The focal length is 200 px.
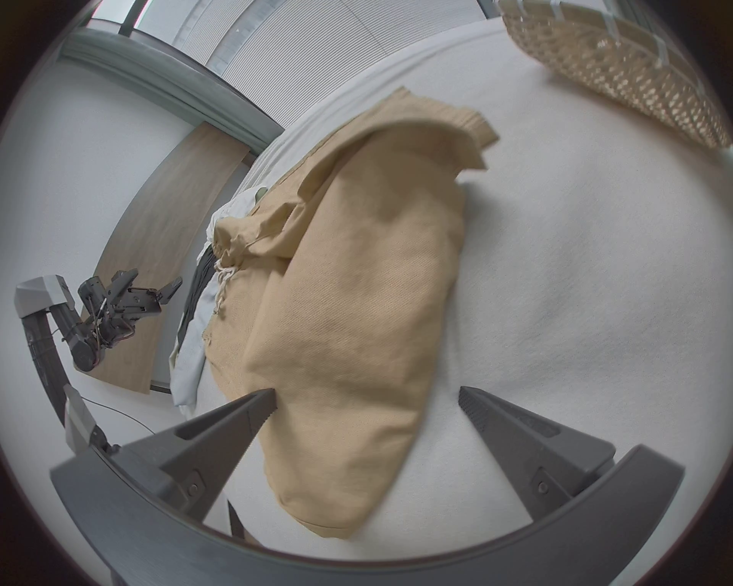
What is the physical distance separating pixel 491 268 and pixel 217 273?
0.49m

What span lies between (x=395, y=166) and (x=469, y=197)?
50 millimetres

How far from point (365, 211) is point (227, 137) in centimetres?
157.1

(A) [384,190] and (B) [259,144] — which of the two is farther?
(B) [259,144]

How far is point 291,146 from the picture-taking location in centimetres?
46.9

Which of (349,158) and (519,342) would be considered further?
(349,158)

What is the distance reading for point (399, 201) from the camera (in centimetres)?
8.4

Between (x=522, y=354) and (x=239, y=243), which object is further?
(x=239, y=243)

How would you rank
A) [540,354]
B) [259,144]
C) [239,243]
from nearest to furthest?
[540,354] → [239,243] → [259,144]

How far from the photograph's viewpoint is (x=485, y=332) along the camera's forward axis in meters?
0.08

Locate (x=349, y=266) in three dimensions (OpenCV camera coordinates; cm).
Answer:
(-0.7, -1.2, 8.3)

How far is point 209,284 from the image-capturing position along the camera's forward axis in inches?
14.94

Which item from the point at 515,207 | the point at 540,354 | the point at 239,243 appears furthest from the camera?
the point at 239,243

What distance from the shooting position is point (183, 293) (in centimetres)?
72.6

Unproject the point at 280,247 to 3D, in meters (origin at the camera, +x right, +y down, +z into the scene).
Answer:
(-0.065, -0.035, 0.141)

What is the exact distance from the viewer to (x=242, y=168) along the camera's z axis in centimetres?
104.5

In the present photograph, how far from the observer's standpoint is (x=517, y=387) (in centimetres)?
6.0

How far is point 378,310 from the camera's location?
0.08 m

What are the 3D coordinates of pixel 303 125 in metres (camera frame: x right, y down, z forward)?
(-0.231, -0.625, 0.576)

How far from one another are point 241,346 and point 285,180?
306 millimetres

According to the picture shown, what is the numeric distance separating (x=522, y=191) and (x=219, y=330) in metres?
0.39

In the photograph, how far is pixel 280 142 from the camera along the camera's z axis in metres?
0.67

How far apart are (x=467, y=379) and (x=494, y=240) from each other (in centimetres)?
6.5
